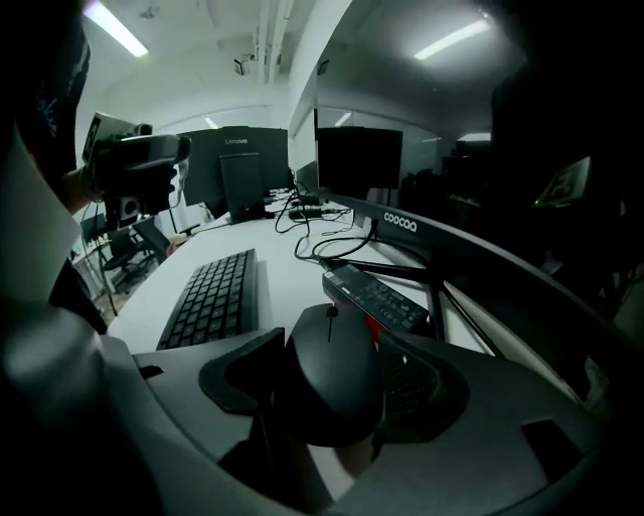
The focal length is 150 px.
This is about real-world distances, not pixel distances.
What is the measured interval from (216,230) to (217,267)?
1.367 ft

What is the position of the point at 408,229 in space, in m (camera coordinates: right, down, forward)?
(0.070, -0.023, 0.122)

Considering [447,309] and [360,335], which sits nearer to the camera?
[360,335]

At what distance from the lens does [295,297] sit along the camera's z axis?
0.680ft

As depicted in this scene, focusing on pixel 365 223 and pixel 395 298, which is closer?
pixel 395 298

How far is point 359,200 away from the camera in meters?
0.20

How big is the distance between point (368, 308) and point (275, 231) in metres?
0.41

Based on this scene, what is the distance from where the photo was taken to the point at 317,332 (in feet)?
0.31

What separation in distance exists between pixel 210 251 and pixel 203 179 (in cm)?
44.0

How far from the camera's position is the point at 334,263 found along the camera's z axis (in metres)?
0.24

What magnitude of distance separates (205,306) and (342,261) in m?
0.21

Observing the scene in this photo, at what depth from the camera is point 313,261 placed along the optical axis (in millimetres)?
293

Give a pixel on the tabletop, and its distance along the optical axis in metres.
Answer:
(286,266), 0.282 metres

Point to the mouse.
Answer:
(328,398)

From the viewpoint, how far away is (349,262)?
0.25 meters

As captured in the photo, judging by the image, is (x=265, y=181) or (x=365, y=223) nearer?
(x=365, y=223)

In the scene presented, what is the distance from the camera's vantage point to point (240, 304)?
16.1 cm

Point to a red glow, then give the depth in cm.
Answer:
(373,325), 13.6 cm

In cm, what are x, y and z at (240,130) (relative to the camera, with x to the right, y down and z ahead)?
(-40.4, -58.5, 53.3)

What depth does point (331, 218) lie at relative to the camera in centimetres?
57.1
